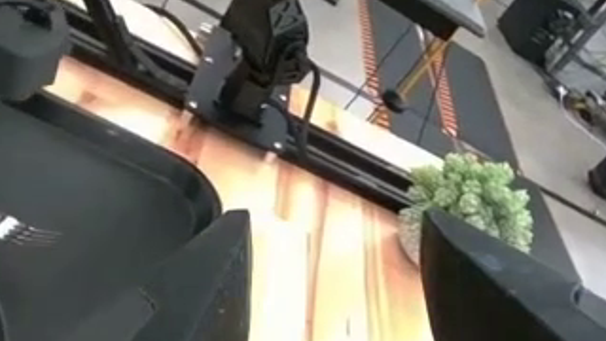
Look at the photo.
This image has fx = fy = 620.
**In terms of depth, which comes first from the camera: point [25, 307] or point [457, 133]?**
point [25, 307]

**Point [57, 19] nearer to the lens than point [493, 52]?**
yes

**What's the depth of point [472, 105] in this frame?**
10.9 ft

**distance from camera to point [61, 17]?**
1.2 ft

**Find the distance between point [557, 264] and the camera.**
8.5 ft

